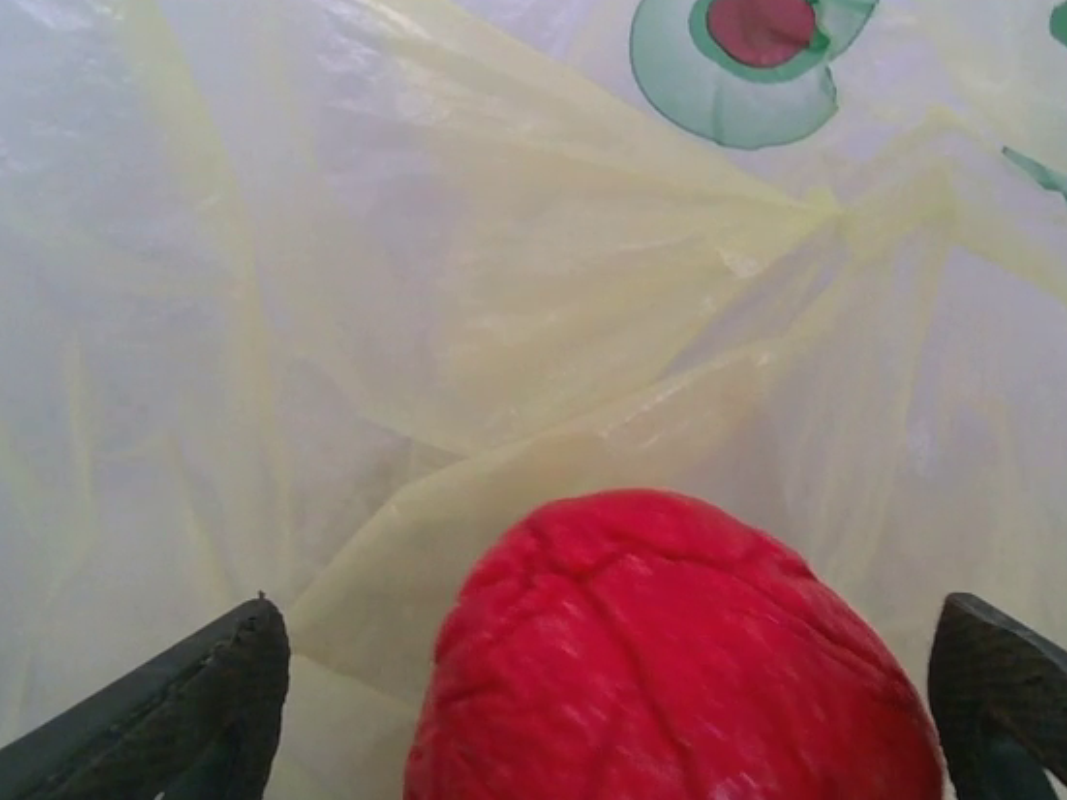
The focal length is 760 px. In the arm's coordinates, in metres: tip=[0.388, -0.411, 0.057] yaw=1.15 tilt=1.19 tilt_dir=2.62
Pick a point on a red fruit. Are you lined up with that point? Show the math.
Red fruit: at (678, 684)
Where the gripper would land if lowered straight down: (608, 638)
Offset right in the picture ≈ 0.004 m
Offset up in the picture ≈ -0.009 m
Picture right, in the arm's axes = (cos(yaw), sin(yaw)) = (cos(1.15), sin(1.15)) = (0.408, 0.913)
Picture up, in the arm's axes = (-sin(yaw), cos(yaw)) = (-0.913, 0.408)
Move = offset right · picture right + offset up · picture up = 0.004 · (0.408, 0.913) + (-0.009) · (-0.913, 0.408) = (0.010, 0.000) m
Goal = tip + move = (0.388, -0.411) + (0.010, 0.000) = (0.398, -0.411) m
Distance to move = √(0.010² + 0.000²) = 0.010 m
Lined up (within 0.02 m)? 0.010 < 0.02, so yes
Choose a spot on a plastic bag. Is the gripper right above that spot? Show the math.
Plastic bag: at (465, 297)
Where the gripper would land if lowered straight down: (608, 638)
Offset right in the picture ≈ -0.024 m
Offset up in the picture ≈ 0.103 m
Picture right, in the arm's axes = (cos(yaw), sin(yaw)) = (cos(1.15), sin(1.15)) = (0.408, 0.913)
Picture up, in the arm's axes = (-sin(yaw), cos(yaw)) = (-0.913, 0.408)
Move = offset right · picture right + offset up · picture up = -0.024 · (0.408, 0.913) + 0.103 · (-0.913, 0.408) = (-0.104, 0.020) m
Goal = tip + move = (0.388, -0.411) + (-0.104, 0.020) = (0.284, -0.391) m
Distance to move = √((-0.104)² + 0.020²) = 0.106 m
Lined up (within 0.02 m)? 0.106 ≥ 0.02, so no
